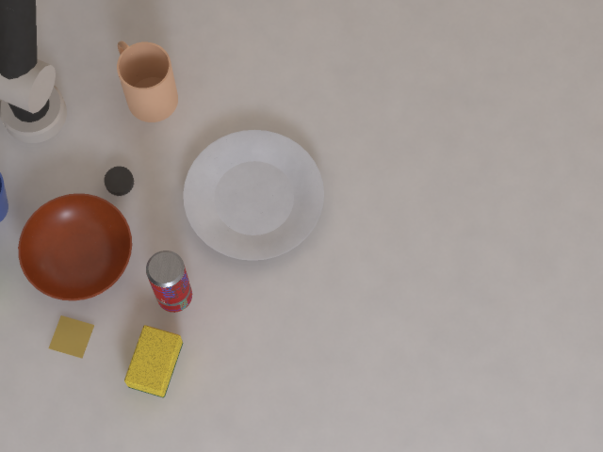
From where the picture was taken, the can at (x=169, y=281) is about 5.1 feet away.
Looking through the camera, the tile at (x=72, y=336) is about 5.4 feet away.
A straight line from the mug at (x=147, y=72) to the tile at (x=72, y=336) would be 1.4 feet long.
